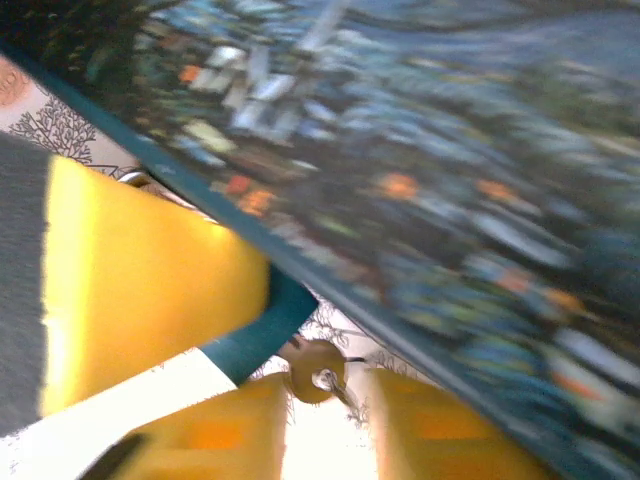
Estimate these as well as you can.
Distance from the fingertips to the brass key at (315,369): 0.7 cm.
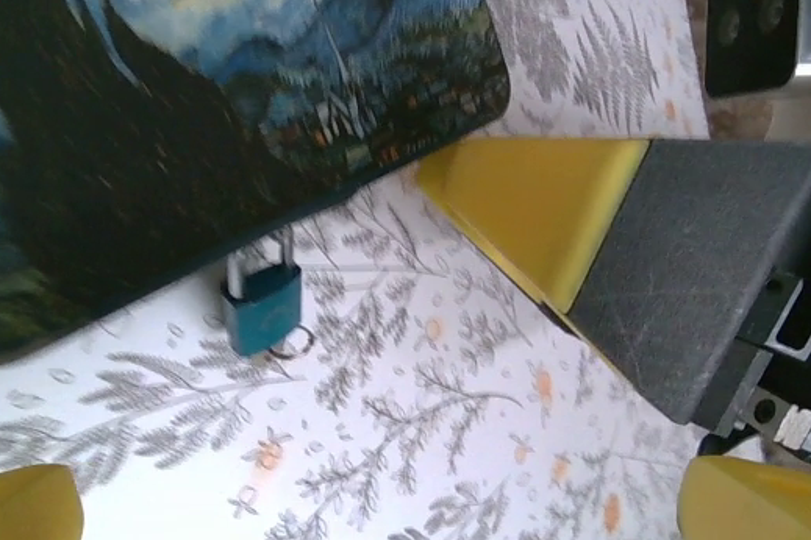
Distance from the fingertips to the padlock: 9.4 cm.
